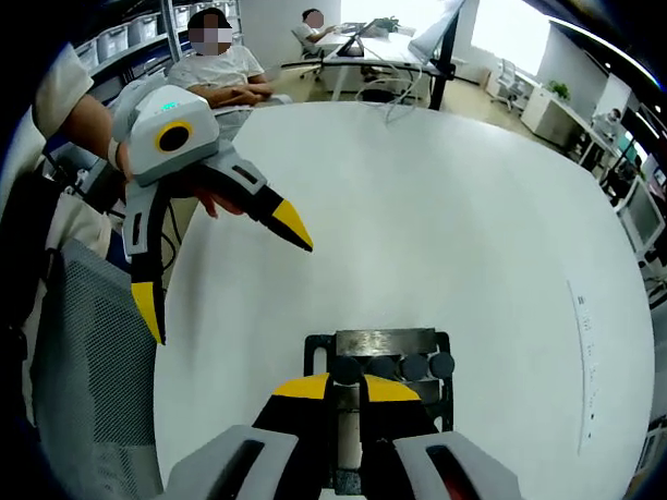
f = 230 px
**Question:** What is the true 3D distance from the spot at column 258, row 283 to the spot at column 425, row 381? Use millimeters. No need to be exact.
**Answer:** 185 mm

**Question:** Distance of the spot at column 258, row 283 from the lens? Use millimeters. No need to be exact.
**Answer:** 234 mm

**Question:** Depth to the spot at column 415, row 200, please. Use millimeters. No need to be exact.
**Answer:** 292 mm

